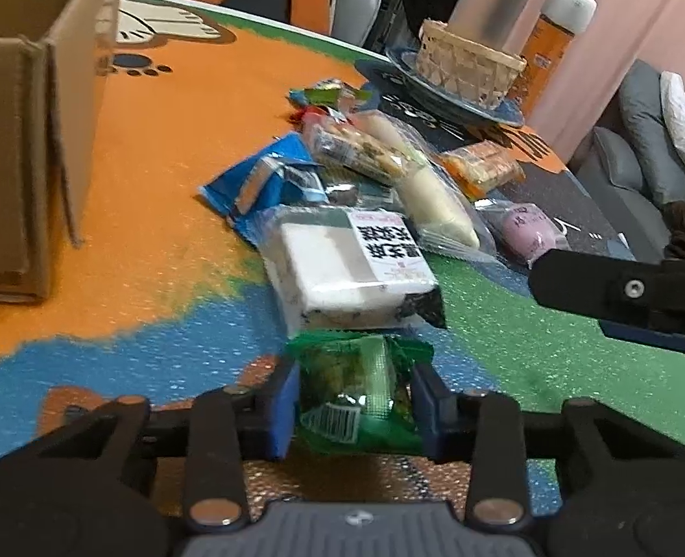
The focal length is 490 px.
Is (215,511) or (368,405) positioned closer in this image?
(215,511)

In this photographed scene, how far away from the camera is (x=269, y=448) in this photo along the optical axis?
0.321 ft

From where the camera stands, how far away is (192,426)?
3.34 inches

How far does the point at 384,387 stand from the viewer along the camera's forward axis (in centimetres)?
13.4

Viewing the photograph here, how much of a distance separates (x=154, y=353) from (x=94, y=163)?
0.120 metres

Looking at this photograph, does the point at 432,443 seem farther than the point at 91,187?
No

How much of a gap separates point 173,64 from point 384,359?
1.013ft

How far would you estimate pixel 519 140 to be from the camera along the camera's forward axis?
0.510 metres

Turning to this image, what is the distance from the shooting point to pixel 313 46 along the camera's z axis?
0.486 m

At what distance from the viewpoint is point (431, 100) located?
0.450 m

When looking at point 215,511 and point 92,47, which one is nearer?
point 215,511

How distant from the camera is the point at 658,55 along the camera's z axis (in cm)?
167.4

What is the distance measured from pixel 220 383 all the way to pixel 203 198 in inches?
4.20

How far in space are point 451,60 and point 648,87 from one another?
6.402 feet

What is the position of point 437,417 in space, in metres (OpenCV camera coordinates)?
(0.021, 0.031, 0.103)

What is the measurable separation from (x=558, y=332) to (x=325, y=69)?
1.079ft

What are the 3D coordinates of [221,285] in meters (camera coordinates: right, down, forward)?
(-0.051, 0.003, 0.199)

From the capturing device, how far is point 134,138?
24.9 cm

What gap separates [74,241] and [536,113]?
198.0cm

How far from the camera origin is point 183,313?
180 millimetres

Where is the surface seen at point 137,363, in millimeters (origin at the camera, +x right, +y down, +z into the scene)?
(-72, 30, 157)

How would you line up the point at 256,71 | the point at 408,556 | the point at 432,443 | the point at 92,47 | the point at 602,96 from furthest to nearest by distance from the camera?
the point at 602,96 > the point at 256,71 > the point at 92,47 > the point at 432,443 > the point at 408,556

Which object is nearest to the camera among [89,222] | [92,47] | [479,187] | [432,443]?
[432,443]
